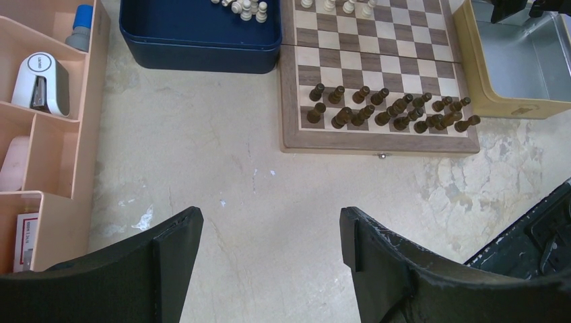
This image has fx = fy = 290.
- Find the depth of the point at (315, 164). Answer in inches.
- The depth is 15.0 inches.
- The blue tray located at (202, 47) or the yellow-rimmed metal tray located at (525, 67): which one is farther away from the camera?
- The yellow-rimmed metal tray lies farther out.
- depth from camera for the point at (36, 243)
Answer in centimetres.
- That's 22.0 centimetres.
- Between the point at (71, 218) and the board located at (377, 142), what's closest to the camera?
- The point at (71, 218).
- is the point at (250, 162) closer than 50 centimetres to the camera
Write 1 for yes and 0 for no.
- 1
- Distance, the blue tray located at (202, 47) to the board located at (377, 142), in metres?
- Estimated: 0.246 metres.
